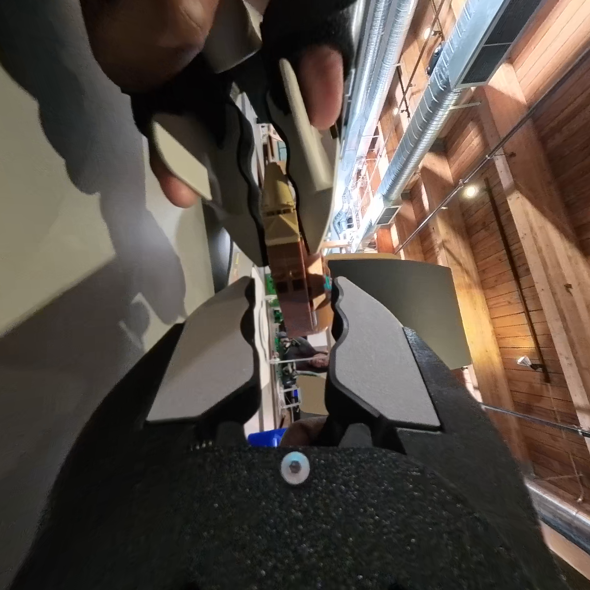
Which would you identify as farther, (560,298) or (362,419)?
(560,298)

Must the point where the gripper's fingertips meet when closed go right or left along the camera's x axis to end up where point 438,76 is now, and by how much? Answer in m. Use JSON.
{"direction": "right", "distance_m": 1.455}

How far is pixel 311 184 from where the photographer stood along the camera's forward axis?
11.6 cm

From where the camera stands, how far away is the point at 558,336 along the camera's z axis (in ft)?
6.85

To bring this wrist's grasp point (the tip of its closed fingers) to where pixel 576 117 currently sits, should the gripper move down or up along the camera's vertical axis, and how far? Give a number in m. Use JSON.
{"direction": "up", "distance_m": 1.501}

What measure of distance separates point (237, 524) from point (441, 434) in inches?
1.95

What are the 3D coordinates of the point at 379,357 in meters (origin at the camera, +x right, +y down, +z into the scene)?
(0.028, 0.020, 0.081)

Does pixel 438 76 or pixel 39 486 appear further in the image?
pixel 438 76

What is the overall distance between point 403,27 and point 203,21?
5.54 m

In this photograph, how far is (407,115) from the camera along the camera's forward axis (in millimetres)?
4072

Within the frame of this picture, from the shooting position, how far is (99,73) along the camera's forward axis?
121mm

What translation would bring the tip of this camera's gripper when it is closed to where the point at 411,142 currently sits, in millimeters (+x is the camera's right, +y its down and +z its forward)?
(1512, -1984, 3082)

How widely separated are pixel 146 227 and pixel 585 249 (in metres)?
3.33

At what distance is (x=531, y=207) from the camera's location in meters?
2.27

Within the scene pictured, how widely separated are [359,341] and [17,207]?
0.12 metres

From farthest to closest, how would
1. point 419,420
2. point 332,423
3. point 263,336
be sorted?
point 263,336 > point 332,423 > point 419,420

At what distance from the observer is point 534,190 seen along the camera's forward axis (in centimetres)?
230.7

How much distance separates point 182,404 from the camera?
0.213 ft

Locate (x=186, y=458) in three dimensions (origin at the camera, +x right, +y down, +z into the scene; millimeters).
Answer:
(-22, 34, 51)

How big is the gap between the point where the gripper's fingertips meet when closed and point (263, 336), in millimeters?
369

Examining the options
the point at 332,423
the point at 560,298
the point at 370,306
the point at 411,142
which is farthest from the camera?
the point at 411,142

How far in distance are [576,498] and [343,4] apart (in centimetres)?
411.1

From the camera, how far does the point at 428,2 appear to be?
3.54 meters

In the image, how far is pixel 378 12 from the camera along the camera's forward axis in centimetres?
382.2

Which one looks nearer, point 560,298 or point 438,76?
point 560,298

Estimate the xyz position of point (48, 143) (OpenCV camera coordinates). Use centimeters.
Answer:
(-9.1, -5.6, 9.1)

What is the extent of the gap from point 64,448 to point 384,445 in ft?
0.35
